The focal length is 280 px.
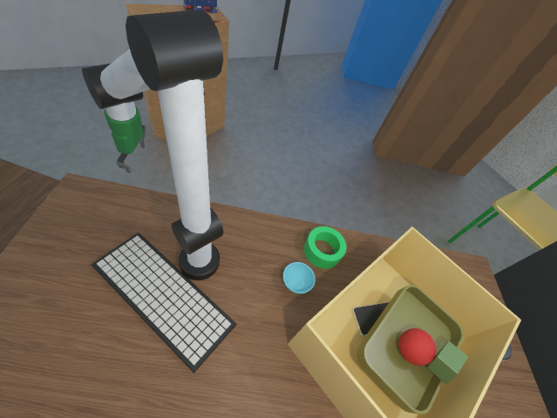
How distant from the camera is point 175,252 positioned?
2.490 ft

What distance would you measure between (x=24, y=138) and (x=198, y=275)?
83.17 inches

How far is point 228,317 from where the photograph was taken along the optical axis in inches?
26.40

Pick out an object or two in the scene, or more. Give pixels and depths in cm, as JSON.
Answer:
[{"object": "keyboard", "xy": [166, 300], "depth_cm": 66.8}, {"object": "bowl", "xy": [299, 278], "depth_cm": 77.6}, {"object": "tray", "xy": [390, 353], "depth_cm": 63.3}]

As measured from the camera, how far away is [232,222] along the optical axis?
2.786 feet

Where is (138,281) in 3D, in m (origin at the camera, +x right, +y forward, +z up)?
(-0.337, 0.681, -0.175)

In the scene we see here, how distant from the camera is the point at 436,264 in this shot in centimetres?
73.2

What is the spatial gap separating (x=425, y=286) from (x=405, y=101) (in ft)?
6.01

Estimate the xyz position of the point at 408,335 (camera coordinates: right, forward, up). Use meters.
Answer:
(0.278, 0.608, -0.272)

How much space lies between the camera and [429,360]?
58.1 cm

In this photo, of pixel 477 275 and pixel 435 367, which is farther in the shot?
pixel 477 275

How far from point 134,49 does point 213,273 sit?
52.8 cm

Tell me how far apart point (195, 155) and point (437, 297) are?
0.73 metres

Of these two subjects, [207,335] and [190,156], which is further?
[207,335]

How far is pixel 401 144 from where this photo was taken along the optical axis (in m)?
2.46

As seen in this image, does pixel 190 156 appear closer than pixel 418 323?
Yes

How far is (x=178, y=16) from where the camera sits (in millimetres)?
315

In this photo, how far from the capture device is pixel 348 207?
214.3cm
